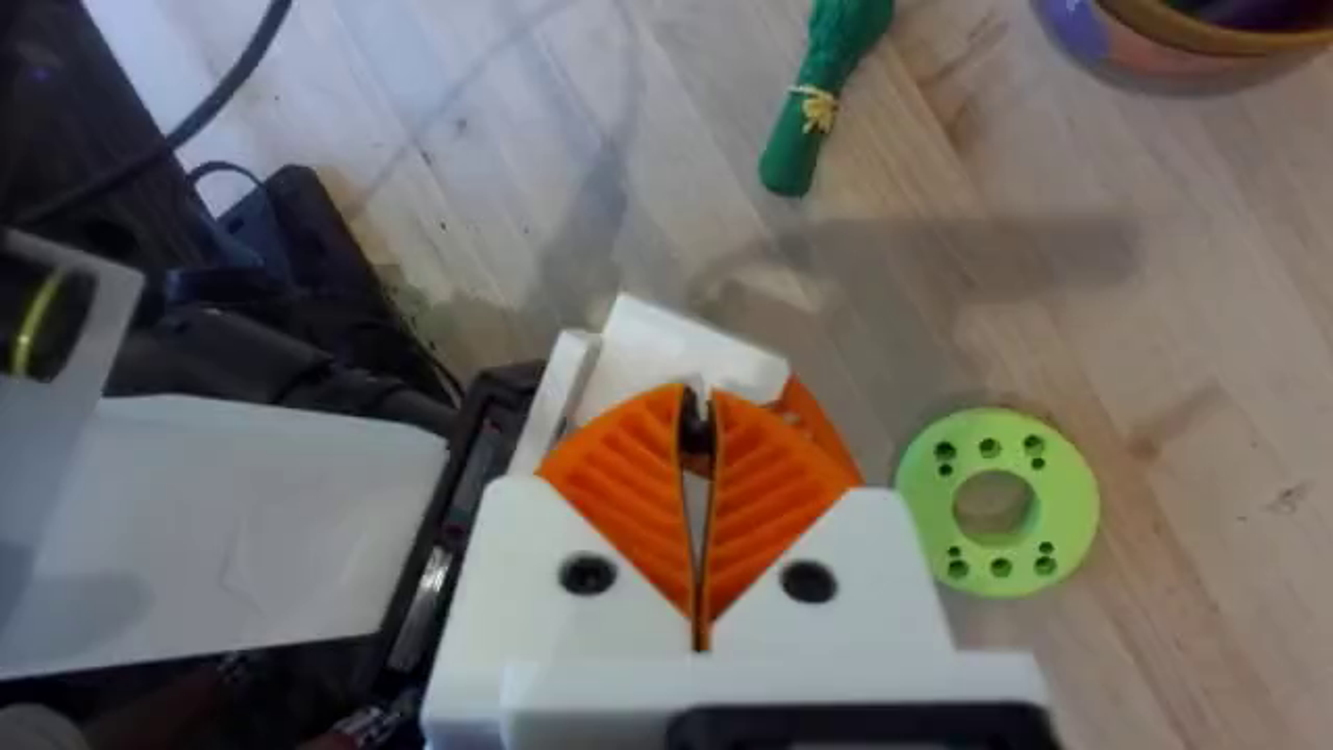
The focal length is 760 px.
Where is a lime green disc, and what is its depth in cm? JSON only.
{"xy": [988, 446], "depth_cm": 35.7}
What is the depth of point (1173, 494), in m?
0.355
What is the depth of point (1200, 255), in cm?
33.8
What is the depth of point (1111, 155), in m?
0.339
